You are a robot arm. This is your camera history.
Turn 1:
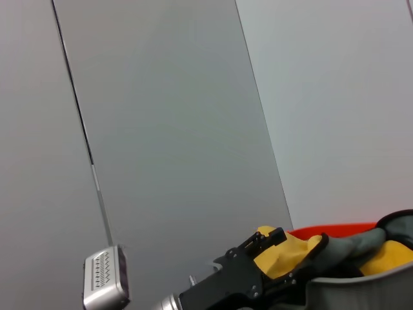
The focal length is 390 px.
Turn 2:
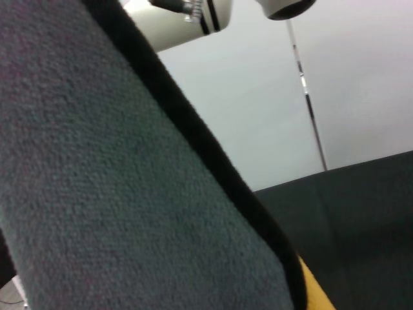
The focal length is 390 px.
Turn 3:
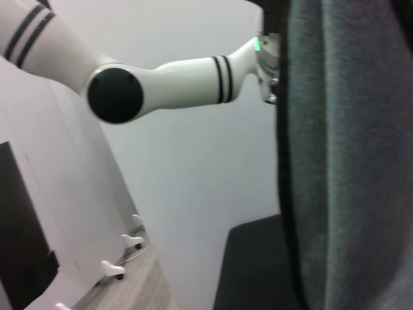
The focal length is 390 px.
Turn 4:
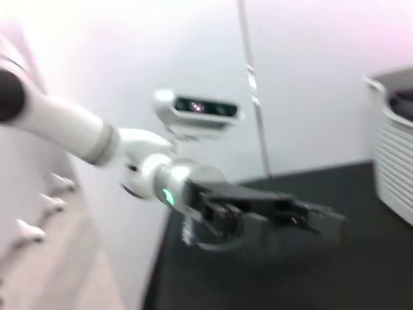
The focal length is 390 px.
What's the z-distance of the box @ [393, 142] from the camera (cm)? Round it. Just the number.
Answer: 53
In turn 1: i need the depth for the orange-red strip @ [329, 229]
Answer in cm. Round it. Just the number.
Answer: 78
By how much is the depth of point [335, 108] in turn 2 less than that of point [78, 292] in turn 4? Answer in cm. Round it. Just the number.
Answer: 119
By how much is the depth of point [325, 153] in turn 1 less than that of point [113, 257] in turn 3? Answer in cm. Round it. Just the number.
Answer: 189
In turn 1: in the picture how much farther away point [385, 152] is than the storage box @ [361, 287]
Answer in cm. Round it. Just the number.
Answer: 28
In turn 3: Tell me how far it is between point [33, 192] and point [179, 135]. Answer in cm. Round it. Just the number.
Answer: 159
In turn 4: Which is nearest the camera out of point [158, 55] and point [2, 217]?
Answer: point [158, 55]
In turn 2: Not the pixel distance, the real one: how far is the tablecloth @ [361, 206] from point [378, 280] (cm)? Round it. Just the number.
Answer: 16
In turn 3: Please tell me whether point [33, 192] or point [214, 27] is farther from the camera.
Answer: point [33, 192]
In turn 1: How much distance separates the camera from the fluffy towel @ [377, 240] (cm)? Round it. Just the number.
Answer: 60
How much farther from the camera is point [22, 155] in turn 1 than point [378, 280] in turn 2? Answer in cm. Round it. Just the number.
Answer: 33
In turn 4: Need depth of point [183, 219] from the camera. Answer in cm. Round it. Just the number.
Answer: 69
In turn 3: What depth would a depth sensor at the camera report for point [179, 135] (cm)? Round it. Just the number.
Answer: 77
